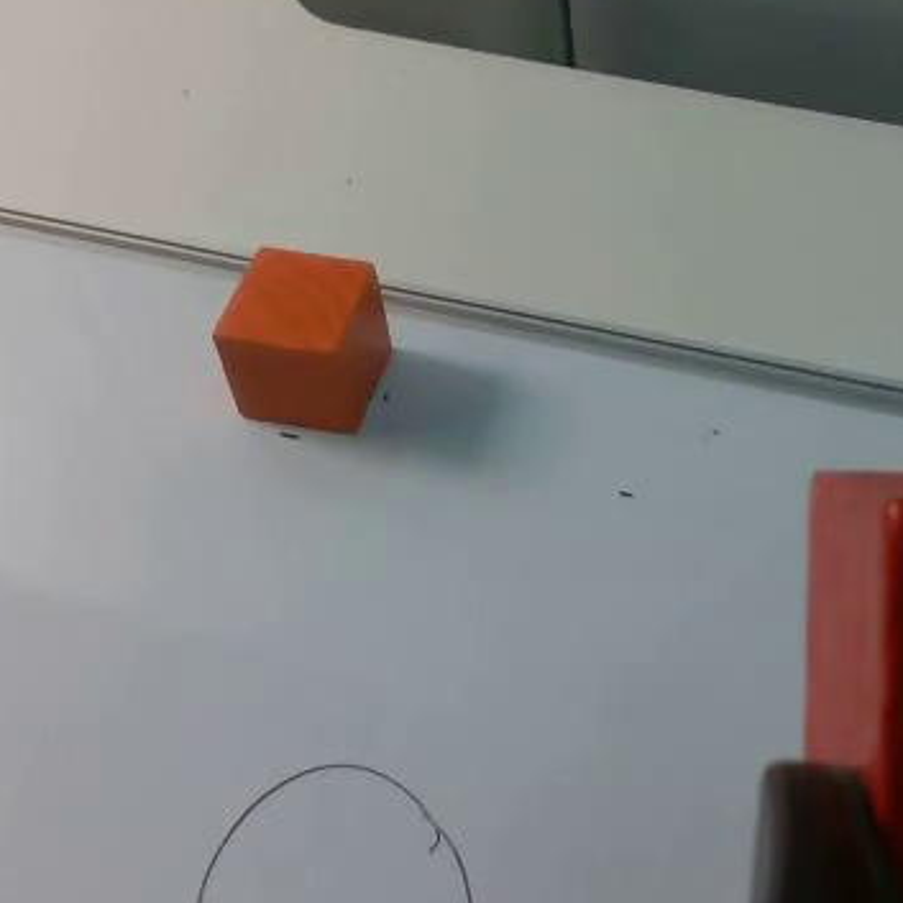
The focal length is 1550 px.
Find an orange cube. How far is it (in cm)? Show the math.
Position in the image: (303, 341)
Edge pixels: (290, 423), (315, 256)
Apparent size = √((315 - 290)² + (423 - 256)²) = 169 px
Real size ≈ 6.7 cm
Distance from the camera = focal length · real size / apparent size = 1550 · 6.7 / 169 = 61.4 cm
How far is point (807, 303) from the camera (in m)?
0.66
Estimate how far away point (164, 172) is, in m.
0.73
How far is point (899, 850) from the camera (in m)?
0.10
